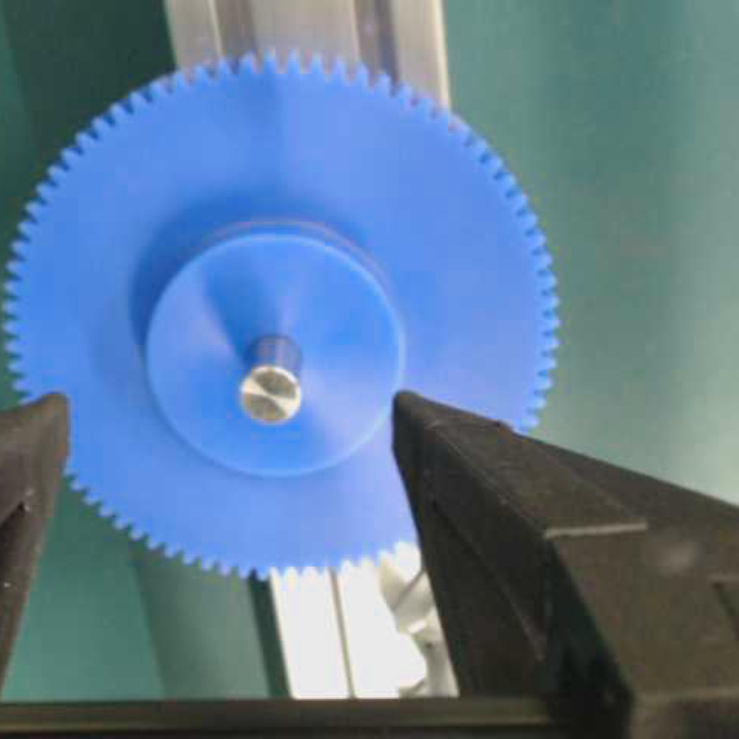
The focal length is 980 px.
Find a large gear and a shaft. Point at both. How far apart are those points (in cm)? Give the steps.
Large gear: at (276, 307), depth ~ 21.1 cm
Shaft: at (270, 394), depth ~ 19.9 cm
Difference in the image plane ~ 1.9 cm
Depth difference = 21.1 - 19.9 = 1.2 cm
Straight-line distance = sqrt(difference in the image plane**2 + depth difference**2) = sqrt(1.9**2 + 1.2**2) = 2.2 cm
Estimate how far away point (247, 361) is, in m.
0.212
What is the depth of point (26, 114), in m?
0.259
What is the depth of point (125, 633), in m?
0.323
